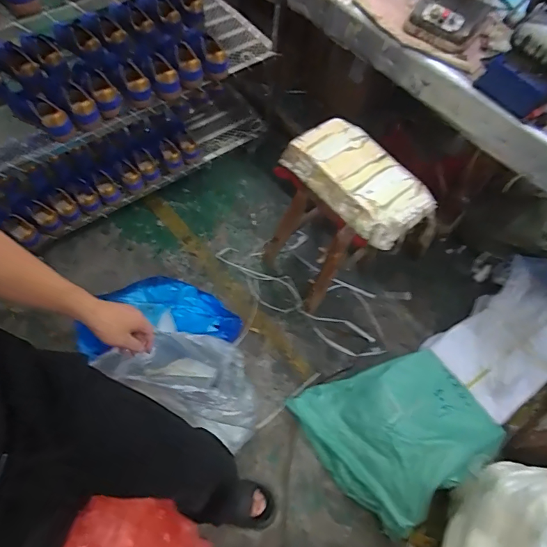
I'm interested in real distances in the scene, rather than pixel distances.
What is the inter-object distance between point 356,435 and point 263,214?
3.072ft

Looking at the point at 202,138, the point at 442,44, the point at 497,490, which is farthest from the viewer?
the point at 202,138

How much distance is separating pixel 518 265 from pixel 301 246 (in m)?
0.762

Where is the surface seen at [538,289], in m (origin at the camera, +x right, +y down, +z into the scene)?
(0.895, 0.055, 1.461)

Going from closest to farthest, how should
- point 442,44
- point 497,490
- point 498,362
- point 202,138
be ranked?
point 497,490
point 442,44
point 498,362
point 202,138

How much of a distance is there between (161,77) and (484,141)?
1007 mm

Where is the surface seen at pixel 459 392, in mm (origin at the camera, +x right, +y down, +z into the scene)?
(569, 365, 1310)

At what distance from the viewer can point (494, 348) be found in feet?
4.766

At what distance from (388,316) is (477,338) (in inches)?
12.03

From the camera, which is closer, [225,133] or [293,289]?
[293,289]

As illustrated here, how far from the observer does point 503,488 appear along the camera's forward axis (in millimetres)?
1039

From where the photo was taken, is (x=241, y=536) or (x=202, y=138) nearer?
(x=241, y=536)

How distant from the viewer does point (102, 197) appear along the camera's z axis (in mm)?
1544

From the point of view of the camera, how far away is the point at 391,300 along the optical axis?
1.645m

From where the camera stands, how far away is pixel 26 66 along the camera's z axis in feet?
4.146

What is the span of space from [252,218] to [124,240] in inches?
21.51

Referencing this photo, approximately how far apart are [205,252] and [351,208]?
724mm

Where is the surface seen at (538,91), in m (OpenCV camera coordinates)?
(0.683, -0.472, 1.113)

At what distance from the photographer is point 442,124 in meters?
1.515

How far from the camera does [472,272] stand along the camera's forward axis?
1.725m

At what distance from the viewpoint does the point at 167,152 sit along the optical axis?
1.657m

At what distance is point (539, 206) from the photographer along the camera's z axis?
4.782 feet

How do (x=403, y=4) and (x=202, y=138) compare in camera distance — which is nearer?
(x=403, y=4)
